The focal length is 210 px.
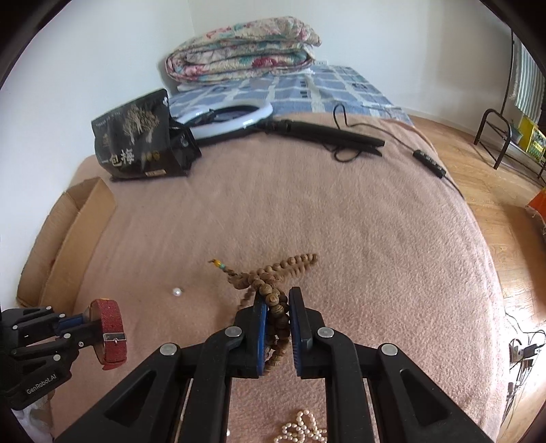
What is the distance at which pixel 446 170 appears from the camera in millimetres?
275

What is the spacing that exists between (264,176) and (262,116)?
0.590 ft

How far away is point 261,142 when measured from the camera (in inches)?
13.64

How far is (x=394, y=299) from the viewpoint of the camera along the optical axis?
0.546ft

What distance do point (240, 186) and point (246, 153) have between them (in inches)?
3.40

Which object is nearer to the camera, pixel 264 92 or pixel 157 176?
pixel 157 176

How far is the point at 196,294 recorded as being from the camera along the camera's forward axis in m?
0.19

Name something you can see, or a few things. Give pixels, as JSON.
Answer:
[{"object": "wooden bead strand", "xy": [273, 300]}]

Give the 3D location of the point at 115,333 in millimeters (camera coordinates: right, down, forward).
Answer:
(-112, 69, 105)

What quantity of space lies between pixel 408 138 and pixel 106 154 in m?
0.61

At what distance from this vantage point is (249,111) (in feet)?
1.52

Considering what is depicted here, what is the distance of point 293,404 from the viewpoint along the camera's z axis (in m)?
0.13

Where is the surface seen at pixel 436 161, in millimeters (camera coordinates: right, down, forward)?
(311, -145, 293)

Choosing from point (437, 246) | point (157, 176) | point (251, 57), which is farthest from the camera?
point (251, 57)

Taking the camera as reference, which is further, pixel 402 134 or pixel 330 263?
pixel 402 134

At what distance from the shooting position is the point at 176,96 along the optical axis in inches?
31.56

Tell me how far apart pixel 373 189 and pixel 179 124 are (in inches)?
11.87

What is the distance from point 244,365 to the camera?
63 mm
